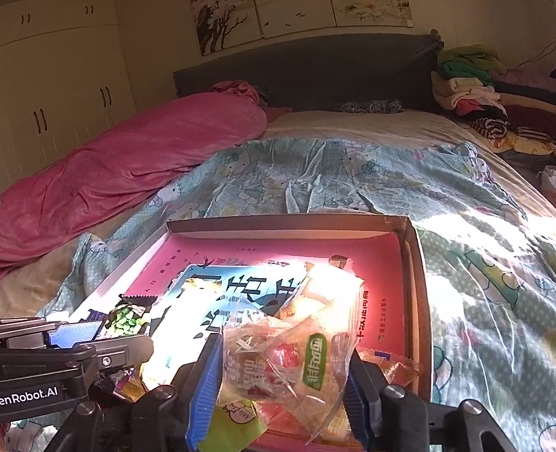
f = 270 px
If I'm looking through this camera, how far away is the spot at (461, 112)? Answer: 1155 mm
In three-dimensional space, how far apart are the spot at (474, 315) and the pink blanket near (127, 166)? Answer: 749 mm
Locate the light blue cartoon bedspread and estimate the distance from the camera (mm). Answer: (505, 295), 162 mm
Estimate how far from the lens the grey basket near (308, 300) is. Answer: grey basket not visible
